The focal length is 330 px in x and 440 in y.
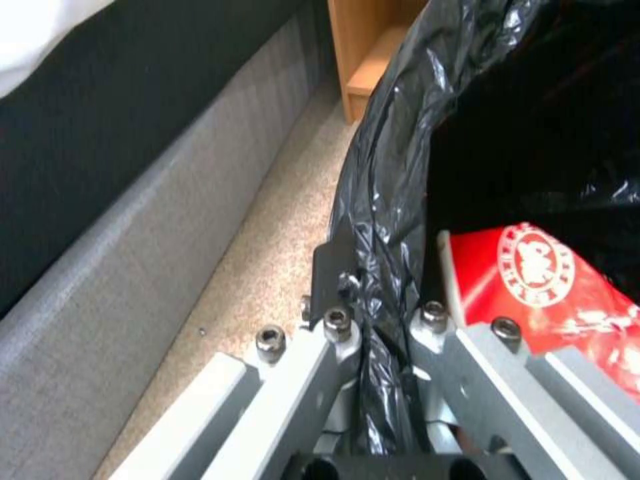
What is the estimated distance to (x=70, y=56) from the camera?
0.31 metres

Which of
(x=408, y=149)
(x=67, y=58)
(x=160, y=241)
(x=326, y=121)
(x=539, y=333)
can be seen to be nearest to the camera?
(x=408, y=149)

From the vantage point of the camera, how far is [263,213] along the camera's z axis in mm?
601

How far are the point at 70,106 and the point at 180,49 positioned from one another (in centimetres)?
13.6

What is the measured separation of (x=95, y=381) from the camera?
39.8 centimetres

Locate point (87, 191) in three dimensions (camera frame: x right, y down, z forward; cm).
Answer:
(-25.8, -4.3, 35.8)

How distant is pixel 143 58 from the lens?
36.5cm

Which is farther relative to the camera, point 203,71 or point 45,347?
point 203,71

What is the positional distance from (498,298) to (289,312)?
0.33m

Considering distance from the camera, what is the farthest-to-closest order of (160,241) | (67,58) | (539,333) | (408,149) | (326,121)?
(326,121), (160,241), (67,58), (539,333), (408,149)

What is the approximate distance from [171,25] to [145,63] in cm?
4.7

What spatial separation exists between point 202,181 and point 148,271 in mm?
125

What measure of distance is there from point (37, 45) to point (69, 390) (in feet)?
0.91

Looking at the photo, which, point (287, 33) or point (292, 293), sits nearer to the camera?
point (292, 293)

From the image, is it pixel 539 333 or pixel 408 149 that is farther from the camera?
pixel 539 333

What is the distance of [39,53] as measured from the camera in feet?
0.93

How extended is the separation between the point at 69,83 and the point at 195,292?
0.28m

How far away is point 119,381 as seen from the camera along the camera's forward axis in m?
0.43

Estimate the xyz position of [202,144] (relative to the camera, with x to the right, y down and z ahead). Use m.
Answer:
(-0.170, -0.108, 0.474)

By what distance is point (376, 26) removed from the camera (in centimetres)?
67.7

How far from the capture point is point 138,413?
0.46 m

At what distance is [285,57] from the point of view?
24.71 inches

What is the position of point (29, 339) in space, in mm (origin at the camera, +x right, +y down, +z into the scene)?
(-296, 74, 327)
